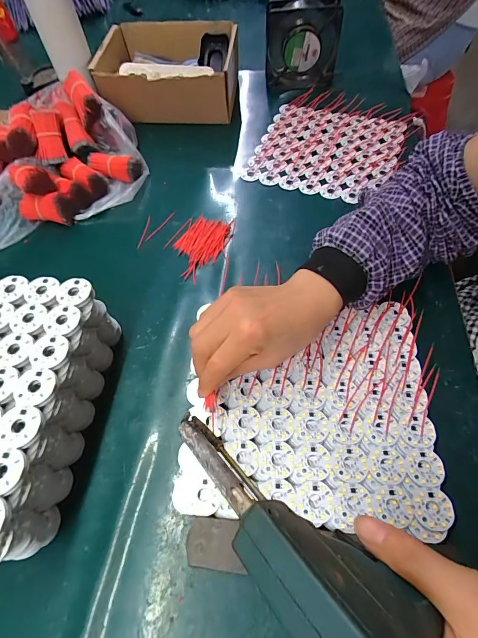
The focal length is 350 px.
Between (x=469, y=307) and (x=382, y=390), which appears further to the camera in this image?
(x=469, y=307)

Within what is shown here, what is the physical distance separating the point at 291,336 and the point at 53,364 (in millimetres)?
195

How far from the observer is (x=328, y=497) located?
0.289 metres

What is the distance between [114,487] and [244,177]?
0.437 meters

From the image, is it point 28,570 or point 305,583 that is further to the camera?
point 28,570

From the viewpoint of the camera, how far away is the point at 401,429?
313 millimetres

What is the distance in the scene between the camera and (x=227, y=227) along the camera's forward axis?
0.471 m

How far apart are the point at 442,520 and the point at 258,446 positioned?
0.506ft

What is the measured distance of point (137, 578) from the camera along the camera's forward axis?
0.905ft

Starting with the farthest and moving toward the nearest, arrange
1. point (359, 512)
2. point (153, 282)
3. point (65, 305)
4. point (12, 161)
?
point (12, 161) → point (153, 282) → point (65, 305) → point (359, 512)

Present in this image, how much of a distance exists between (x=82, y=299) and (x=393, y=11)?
1.215 meters

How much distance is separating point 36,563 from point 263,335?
0.261 metres

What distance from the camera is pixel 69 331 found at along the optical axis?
0.989ft

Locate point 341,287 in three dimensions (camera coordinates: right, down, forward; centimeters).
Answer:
(9.8, -3.0, 33.4)

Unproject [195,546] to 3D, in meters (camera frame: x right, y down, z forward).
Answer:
(-0.034, 0.178, 0.275)

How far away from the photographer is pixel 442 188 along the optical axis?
34.0 cm

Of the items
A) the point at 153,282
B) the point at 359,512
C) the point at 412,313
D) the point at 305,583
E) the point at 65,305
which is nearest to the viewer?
the point at 305,583

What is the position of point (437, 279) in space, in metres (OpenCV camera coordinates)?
(0.228, -0.045, 0.401)

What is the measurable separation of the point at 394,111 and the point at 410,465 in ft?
1.829

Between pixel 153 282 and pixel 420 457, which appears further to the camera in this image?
pixel 153 282

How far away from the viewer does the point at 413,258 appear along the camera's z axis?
342 mm

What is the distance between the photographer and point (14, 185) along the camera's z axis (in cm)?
49.3

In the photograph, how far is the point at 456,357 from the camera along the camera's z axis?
35.8 centimetres
